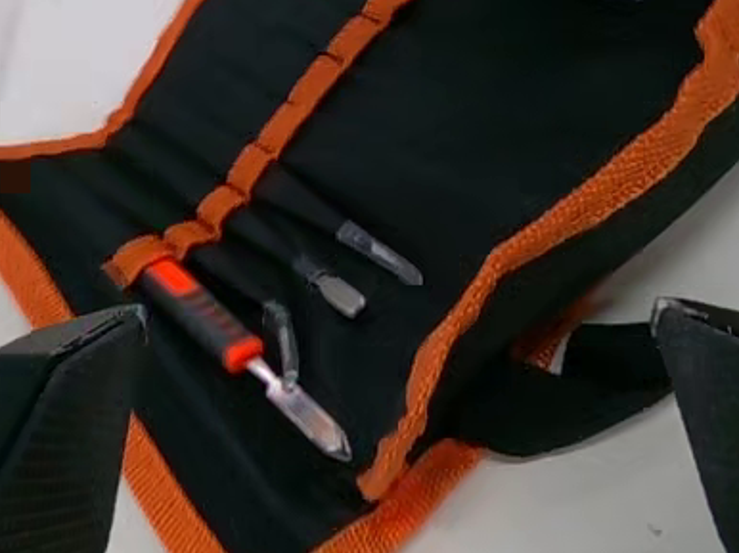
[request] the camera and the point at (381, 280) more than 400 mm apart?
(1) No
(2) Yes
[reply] (1)
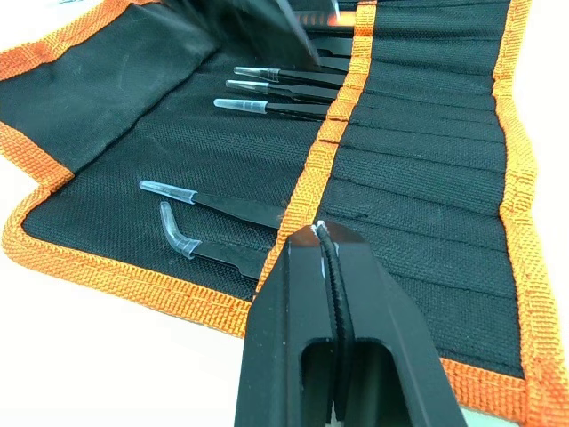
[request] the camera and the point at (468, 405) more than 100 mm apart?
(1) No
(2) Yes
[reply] (1)
